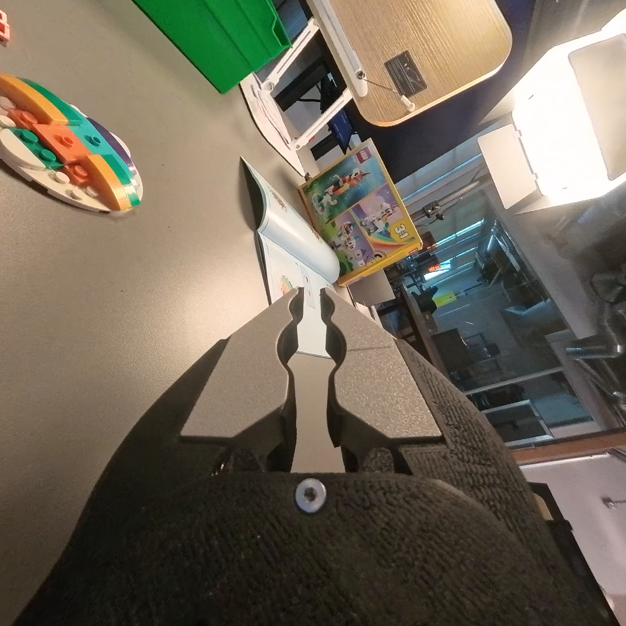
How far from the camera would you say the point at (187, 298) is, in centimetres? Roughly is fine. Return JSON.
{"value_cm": 16}
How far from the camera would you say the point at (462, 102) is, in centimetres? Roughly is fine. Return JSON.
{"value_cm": 166}
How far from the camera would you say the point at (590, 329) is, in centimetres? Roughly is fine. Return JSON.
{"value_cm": 374}
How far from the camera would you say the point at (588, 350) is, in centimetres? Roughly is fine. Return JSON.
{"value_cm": 392}
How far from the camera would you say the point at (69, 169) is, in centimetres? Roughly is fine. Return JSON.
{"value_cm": 12}
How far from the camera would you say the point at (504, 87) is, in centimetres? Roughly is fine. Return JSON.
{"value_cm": 163}
